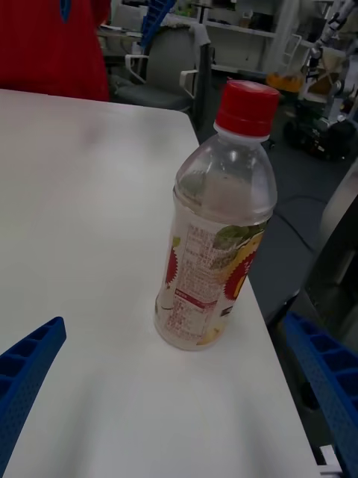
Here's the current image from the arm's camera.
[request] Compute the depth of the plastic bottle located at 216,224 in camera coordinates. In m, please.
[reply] 0.176 metres
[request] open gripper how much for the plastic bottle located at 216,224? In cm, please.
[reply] 5.9 centimetres
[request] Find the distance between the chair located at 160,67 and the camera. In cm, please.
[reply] 263.5 centimetres
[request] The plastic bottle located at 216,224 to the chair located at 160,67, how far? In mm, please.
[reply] 2915 millimetres
